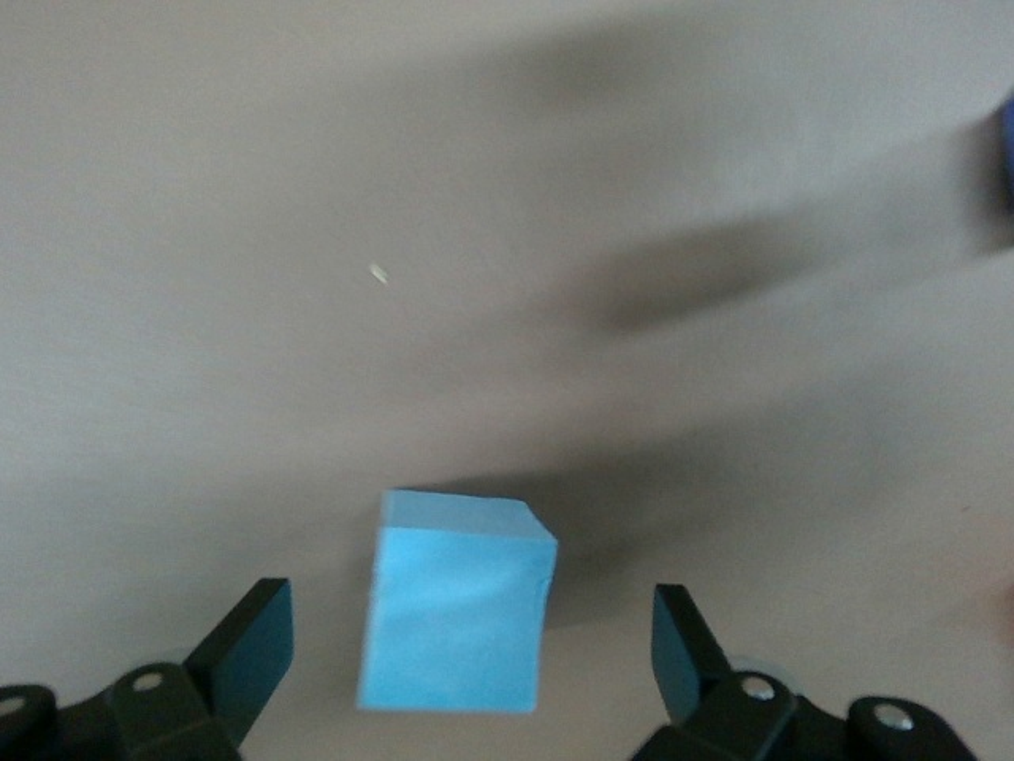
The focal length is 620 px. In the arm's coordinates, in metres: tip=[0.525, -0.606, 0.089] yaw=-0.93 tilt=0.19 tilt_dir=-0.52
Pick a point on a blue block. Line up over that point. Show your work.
Blue block: at (457, 600)
Going straight down, the gripper lands at: (465, 592)
Error right in the image ≈ -0.002 m
Error up in the image ≈ -0.003 m
Image right, in the arm's axes = (cos(yaw), sin(yaw)) = (cos(-0.93), sin(-0.93)) = (0.598, -0.802)
Image up, in the arm's axes = (-sin(yaw), cos(yaw)) = (0.802, 0.598)
Move = error right * image right + error up * image up = -0.002 * (0.598, -0.802) + (-0.003) * (0.802, 0.598) = (-0.004, 0.000) m
Target = tip + move = (0.525, -0.606) + (-0.004, 0.000) = (0.521, -0.606) m
Length of the move = sqrt((-0.004)^2 + 0.000^2) = 0.004 m
Lined up already (within 0.02 m)? 0.004 < 0.02, so yes
